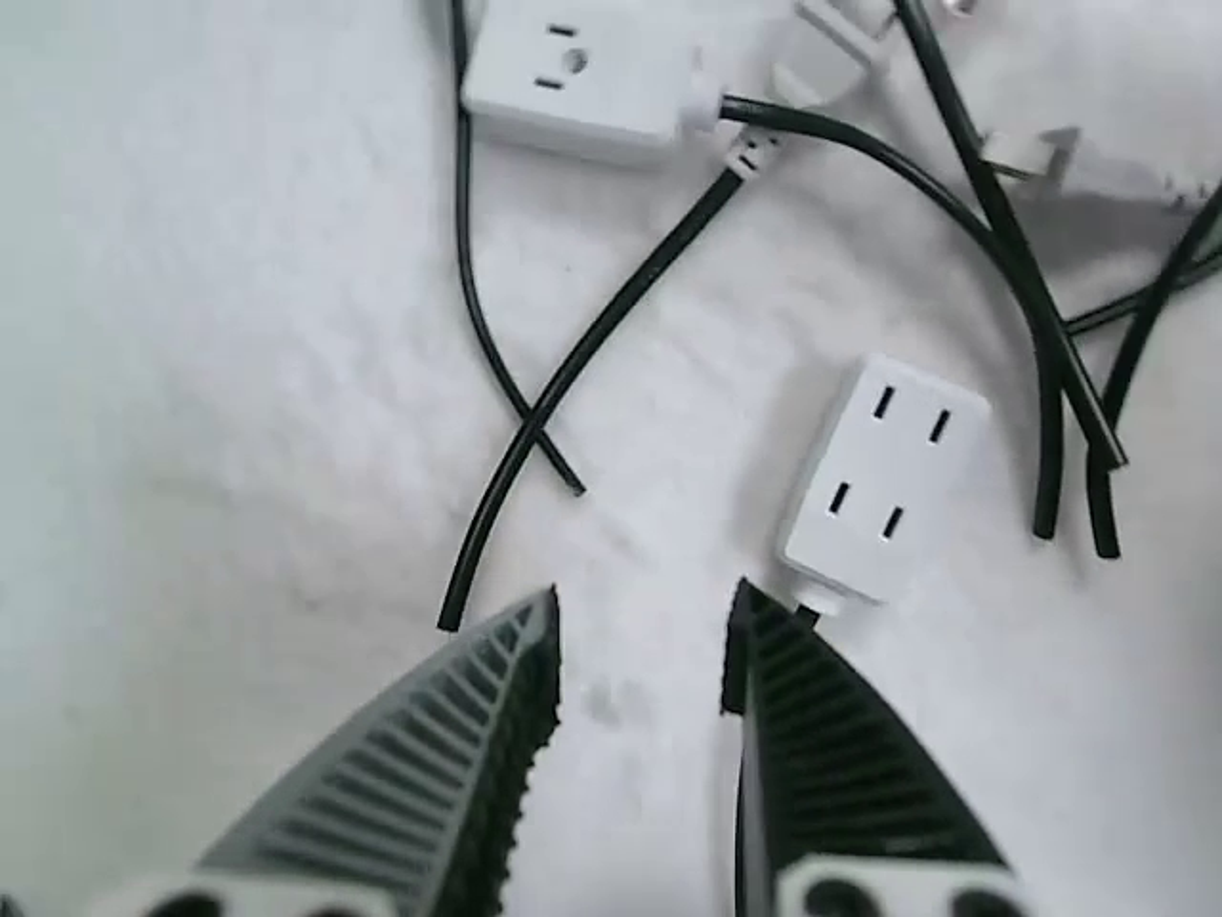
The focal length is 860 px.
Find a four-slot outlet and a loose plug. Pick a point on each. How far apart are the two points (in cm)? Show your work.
Four-slot outlet: at (884, 476), depth ≈ 18.9 cm
Loose plug: at (1049, 157), depth ≈ 18.1 cm
Difference across the image ≈ 7.4 cm
Depth difference = 18.9 - 18.1 = 0.8 cm
Distance = sqrt(difference across the image^2 + depth difference^2) = sqrt(7.4^2 + 0.8^2) = 7.4 cm
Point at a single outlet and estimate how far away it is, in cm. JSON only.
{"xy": [573, 71], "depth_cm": 19.0}
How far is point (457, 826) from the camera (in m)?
0.08
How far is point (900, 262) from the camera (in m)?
0.19
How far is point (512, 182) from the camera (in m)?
0.21
